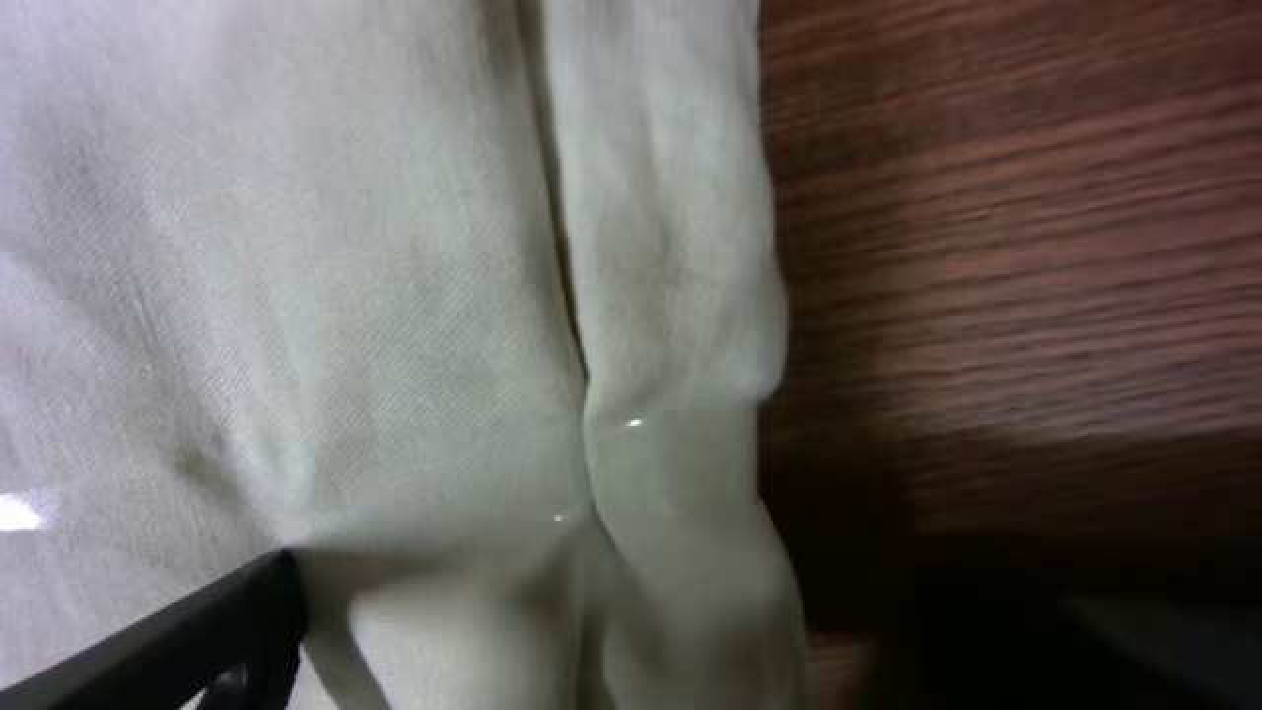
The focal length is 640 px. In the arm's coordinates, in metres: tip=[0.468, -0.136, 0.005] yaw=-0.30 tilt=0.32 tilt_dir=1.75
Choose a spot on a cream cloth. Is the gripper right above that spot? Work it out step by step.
Cream cloth: pixel (391, 308)
Spot straight below the gripper: (632, 559)
Offset right in the image ≈ -0.041 m
Offset up in the image ≈ 0.040 m
Image right, in the arm's axes = (cos(yaw), sin(yaw)) = (cos(-0.30), sin(-0.30)) = (0.955, -0.296)
Image up, in the arm's axes = (-sin(yaw), cos(yaw)) = (0.296, 0.955)
Move = offset right · image right + offset up · image up = -0.041 · (0.955, -0.296) + 0.040 · (0.296, 0.955) = (-0.027, 0.050) m
New position = tip + move = (0.468, -0.136) + (-0.027, 0.050) = (0.441, -0.086) m
Distance to move = √((-0.027)² + 0.050²) = 0.057 m
Lined up (within 0.02 m)? 0.057 ≥ 0.02, so no
